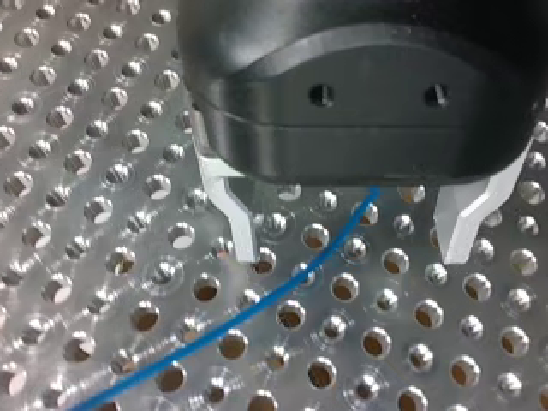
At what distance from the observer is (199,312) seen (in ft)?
0.535

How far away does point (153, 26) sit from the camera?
21.3cm

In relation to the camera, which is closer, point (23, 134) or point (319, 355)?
point (319, 355)

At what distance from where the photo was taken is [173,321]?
6.37 inches

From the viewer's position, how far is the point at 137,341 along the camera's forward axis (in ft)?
0.522

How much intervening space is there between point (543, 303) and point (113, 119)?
0.532ft

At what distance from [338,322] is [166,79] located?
0.367 feet

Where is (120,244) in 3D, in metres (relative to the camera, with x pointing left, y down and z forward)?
(0.049, 0.013, 0.173)

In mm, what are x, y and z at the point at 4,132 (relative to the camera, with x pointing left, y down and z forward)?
(93, -25, 190)

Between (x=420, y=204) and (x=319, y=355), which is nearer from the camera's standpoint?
(x=319, y=355)

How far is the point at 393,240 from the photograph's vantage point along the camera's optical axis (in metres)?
0.175

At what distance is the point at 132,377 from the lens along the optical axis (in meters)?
0.155

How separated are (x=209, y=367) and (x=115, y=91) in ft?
0.350

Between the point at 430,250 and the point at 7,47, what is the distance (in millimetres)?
173

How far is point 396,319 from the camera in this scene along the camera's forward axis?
6.42 inches

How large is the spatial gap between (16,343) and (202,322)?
0.177 feet

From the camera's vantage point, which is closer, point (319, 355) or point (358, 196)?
point (319, 355)

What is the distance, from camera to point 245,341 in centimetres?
16.0

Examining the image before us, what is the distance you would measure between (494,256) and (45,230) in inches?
5.87

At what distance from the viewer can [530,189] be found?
186mm

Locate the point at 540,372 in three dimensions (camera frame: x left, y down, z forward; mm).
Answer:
(-83, 52, 157)
